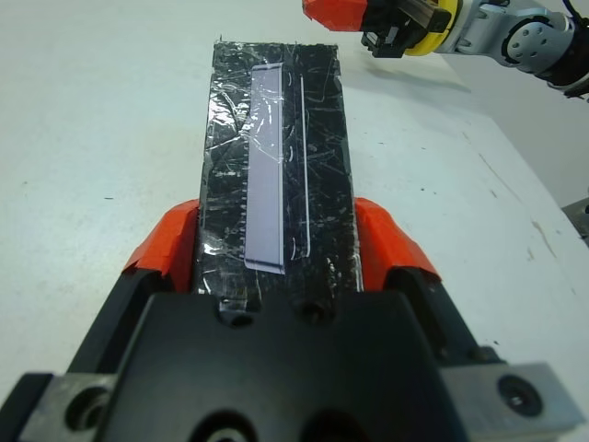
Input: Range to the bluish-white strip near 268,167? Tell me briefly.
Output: The bluish-white strip near 268,167 is at a depth of 11.2 centimetres.
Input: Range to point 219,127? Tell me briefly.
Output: Point 219,127 is at a depth of 11.9 centimetres.
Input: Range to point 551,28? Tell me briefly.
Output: Point 551,28 is at a depth of 22.5 centimetres.
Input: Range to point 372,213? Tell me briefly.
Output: Point 372,213 is at a depth of 10.7 centimetres.
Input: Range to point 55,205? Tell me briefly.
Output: Point 55,205 is at a depth of 11.7 centimetres.
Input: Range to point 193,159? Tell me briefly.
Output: Point 193,159 is at a depth of 15.0 centimetres.
